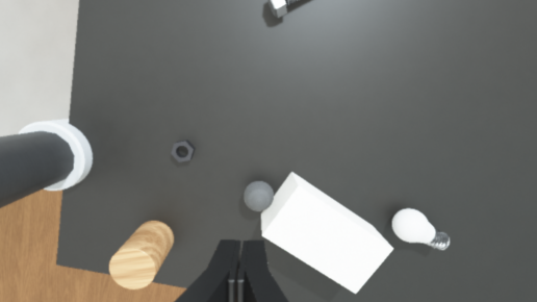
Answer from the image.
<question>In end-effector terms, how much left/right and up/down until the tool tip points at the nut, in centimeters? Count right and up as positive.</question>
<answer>(-10.3, +1.3)</answer>
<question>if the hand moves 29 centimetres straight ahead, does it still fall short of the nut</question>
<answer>no</answer>
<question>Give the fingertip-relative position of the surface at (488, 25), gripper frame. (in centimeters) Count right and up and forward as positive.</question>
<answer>(+29.5, +17.4, +24.8)</answer>
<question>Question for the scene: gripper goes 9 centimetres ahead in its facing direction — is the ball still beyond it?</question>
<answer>yes</answer>
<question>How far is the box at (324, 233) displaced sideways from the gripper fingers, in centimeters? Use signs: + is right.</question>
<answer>+8.3</answer>
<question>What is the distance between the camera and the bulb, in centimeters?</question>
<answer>35.7</answer>
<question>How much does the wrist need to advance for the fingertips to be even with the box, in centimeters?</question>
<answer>17.9</answer>
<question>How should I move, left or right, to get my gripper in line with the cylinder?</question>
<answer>left</answer>
